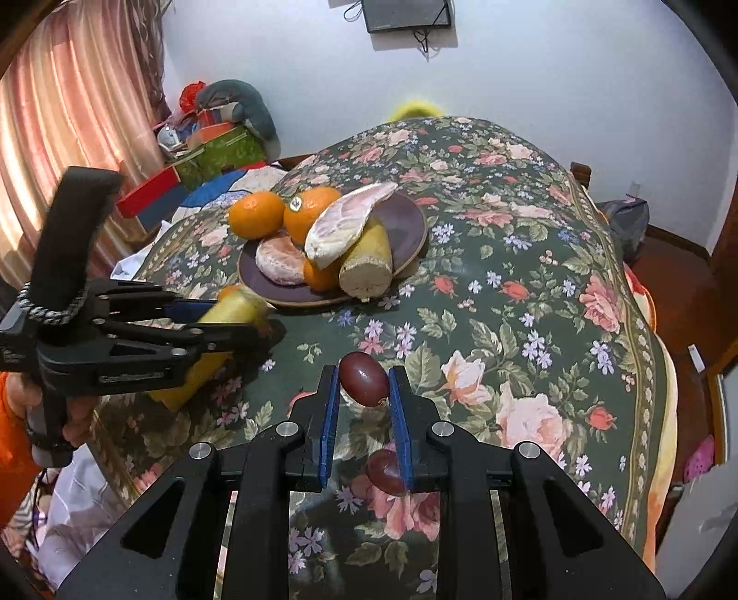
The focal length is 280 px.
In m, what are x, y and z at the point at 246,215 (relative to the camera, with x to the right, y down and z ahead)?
(-0.115, -0.091, 0.259)

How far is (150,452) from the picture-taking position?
0.457ft

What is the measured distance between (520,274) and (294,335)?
0.193m

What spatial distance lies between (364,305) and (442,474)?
6.30 inches

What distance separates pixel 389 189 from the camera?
8.84 inches

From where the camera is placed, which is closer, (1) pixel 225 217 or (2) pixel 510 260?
(2) pixel 510 260

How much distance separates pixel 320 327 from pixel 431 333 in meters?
0.080

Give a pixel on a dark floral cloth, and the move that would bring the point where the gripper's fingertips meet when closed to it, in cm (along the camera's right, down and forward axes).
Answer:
[530,276], offset (14.5, -6.2, 8.6)

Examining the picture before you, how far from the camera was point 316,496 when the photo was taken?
4.79 inches

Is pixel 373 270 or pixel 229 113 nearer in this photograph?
pixel 373 270

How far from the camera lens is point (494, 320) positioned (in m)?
0.187

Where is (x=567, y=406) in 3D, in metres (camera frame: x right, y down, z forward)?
(0.134, 0.065, 0.142)

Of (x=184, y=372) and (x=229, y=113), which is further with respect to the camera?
(x=229, y=113)

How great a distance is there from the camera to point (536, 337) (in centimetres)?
17.6

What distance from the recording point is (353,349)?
0.190 metres

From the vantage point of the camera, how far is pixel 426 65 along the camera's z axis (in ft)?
3.176

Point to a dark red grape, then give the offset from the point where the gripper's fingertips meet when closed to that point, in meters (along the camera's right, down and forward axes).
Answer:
(364, 378), offset (0.000, -0.009, -0.021)

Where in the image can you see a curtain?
(69, 115)

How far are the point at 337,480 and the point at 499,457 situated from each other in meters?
0.095

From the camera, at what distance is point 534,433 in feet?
0.448
